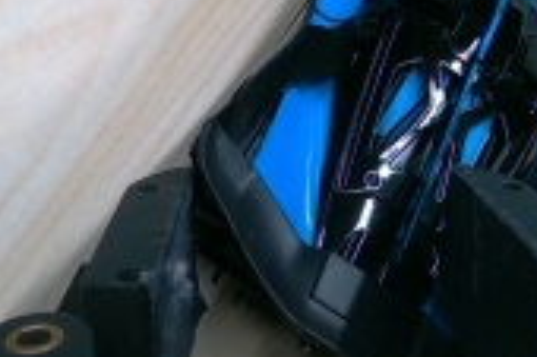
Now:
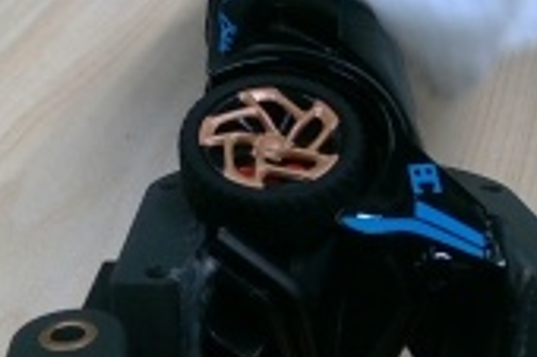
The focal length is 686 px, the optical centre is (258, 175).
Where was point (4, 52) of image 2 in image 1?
out of view
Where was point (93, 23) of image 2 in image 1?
out of view
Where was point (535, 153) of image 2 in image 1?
hidden
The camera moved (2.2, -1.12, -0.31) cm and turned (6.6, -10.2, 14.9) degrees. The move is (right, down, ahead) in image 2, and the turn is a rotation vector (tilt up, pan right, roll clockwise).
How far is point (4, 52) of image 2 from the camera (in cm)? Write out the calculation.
Same point in image 1: out of view, so can't triangulate
Estimated depth ≈ 19.5 cm
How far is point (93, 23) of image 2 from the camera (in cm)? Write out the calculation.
Same point in image 1: out of view, so can't triangulate
Estimated depth ≈ 20.3 cm
